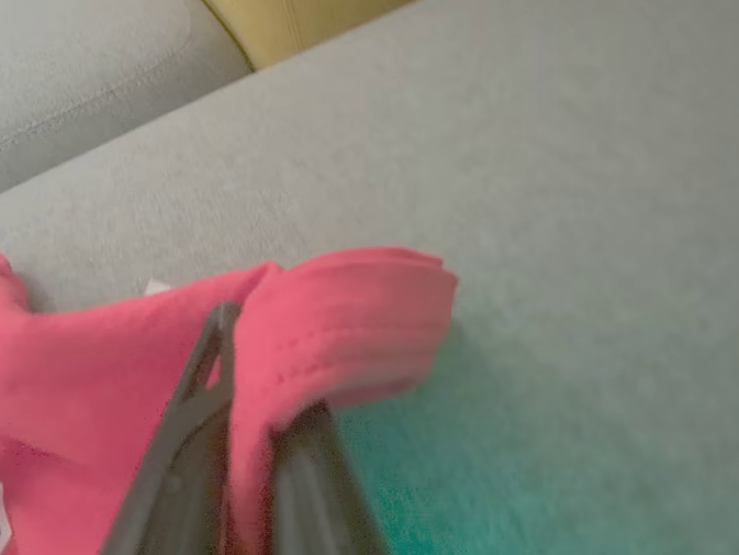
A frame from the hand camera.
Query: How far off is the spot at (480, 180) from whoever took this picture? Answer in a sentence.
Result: I'd say 19.9 centimeters.
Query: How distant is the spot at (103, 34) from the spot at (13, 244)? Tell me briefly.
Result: 30.8 centimeters
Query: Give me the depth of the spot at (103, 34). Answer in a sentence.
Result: That's 44.4 centimeters.
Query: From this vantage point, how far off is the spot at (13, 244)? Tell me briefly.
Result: Roughly 22.4 centimeters.
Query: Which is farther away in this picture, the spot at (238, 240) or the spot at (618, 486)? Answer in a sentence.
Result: The farther one is the spot at (238, 240).
